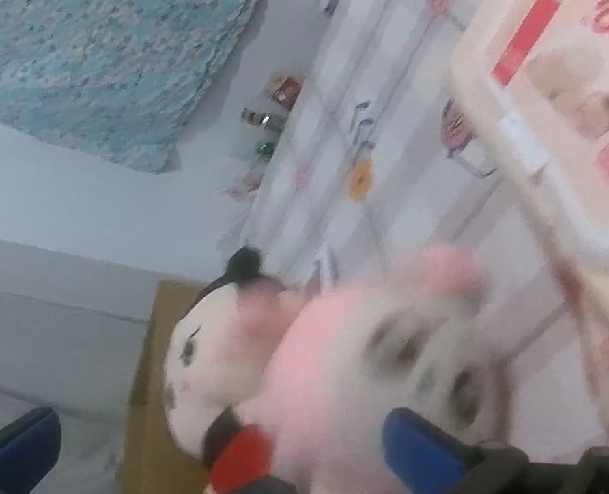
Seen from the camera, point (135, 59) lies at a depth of 5.2 feet.
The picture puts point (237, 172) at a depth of 6.1 feet.
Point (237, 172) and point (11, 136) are 2.8 feet apart.
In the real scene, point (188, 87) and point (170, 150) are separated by 0.8 feet, point to point.
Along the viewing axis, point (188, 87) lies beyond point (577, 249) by 5.0 feet.
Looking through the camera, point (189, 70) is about 5.4 feet away.
